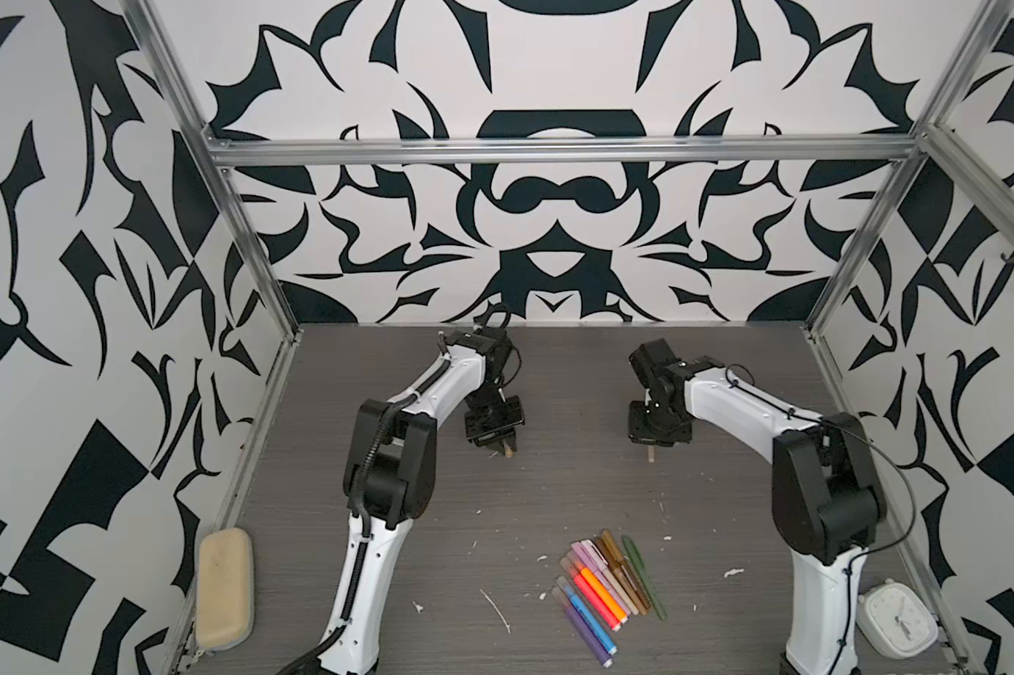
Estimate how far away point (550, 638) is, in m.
0.83
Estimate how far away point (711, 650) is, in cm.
81.2
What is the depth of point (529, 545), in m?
0.91
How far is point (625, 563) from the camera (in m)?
0.89
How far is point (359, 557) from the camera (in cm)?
63.7
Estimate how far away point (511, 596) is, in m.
0.86
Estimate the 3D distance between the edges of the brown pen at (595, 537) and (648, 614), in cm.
13.8
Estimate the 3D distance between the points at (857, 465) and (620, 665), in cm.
44.9
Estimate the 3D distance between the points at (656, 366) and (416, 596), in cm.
50.8
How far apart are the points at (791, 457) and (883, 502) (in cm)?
11.6
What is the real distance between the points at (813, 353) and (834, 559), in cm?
77.6
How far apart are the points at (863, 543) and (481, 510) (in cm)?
57.3
